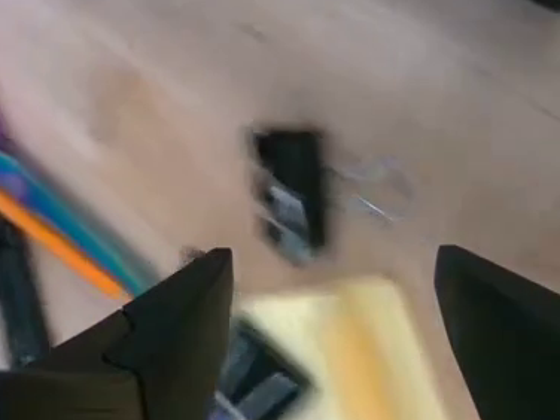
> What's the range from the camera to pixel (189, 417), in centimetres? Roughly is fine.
8 centimetres
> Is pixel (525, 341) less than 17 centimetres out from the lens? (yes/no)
yes
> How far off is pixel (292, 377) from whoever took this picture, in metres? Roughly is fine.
0.15 metres
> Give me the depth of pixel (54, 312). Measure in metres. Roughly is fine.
0.22 metres
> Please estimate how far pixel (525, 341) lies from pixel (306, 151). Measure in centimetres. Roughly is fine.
7 centimetres
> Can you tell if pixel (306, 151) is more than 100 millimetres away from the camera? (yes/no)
yes
